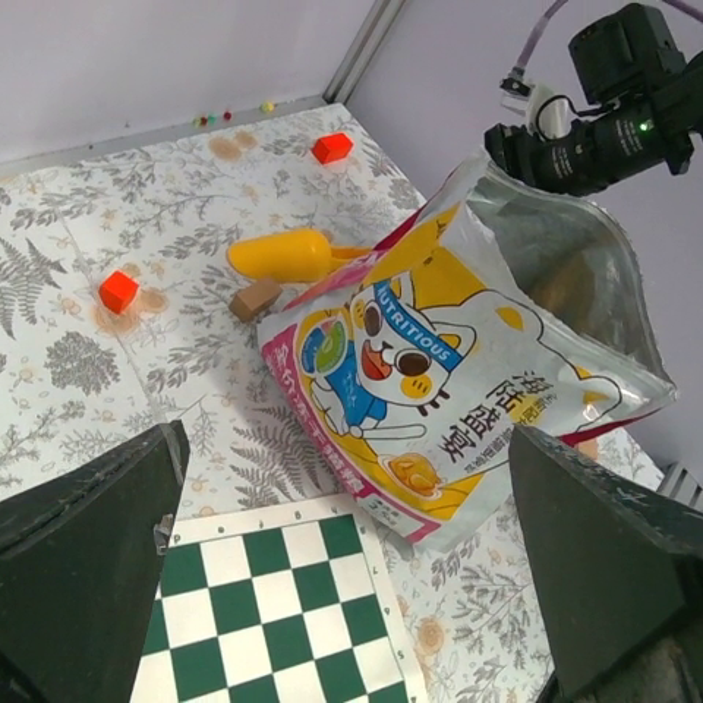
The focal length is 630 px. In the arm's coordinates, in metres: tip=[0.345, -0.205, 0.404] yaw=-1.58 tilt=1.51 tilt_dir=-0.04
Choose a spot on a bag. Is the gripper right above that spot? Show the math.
Bag: at (418, 358)
Where the gripper would land: (94, 683)
Error right in the picture ≈ 0.150 m
Error up in the picture ≈ 0.196 m
Picture right, in the arm's axes = (cos(yaw), sin(yaw)) = (cos(-1.58), sin(-1.58)) = (-0.009, -1.000)
Picture up, in the arm's axes = (-sin(yaw), cos(yaw)) = (1.000, -0.009)
Move = error right × picture right + error up × picture up = 0.150 × (-0.009, -1.000) + 0.196 × (1.000, -0.009) = (0.195, -0.152) m
Goal = tip + move = (0.345, -0.205) + (0.195, -0.152) = (0.540, -0.357) m
Length of the move = √(0.195² + (-0.152)²) = 0.247 m
Lined up (within 0.02 m)? 0.247 ≥ 0.02, so no
